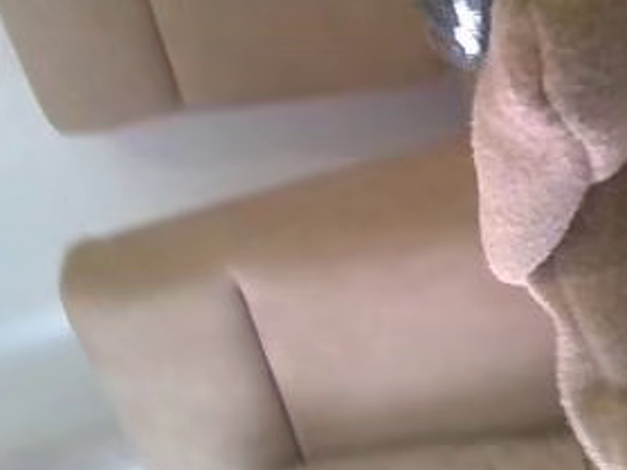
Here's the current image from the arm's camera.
Depth check: which is nearer the camera, pixel (524, 275) or pixel (304, 252)? -> Pixel (524, 275) is nearer.
Depth check: which is nearer the camera, pixel (185, 293) or pixel (585, 30)? -> Pixel (585, 30) is nearer.
Find the distance between pixel (304, 252) and pixel (185, 293). -> That's roughly 0.113 m.
For the log: distance between pixel (524, 275) and pixel (569, 39)? -> It comes to 0.061 m.
Along the viewing direction, how far away is pixel (482, 3)? -> Around 0.074 m.
At what distance from the camera does pixel (569, 39) appear? -> 0.061 m.
